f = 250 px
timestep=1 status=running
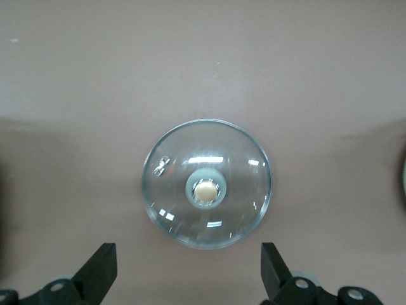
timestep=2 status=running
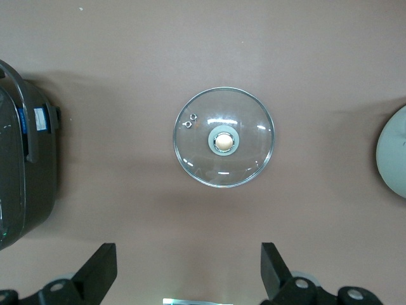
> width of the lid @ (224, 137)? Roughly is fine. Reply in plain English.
Something like 241 millimetres.
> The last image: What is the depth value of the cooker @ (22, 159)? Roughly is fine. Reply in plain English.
The cooker @ (22, 159) sits about 449 millimetres away.
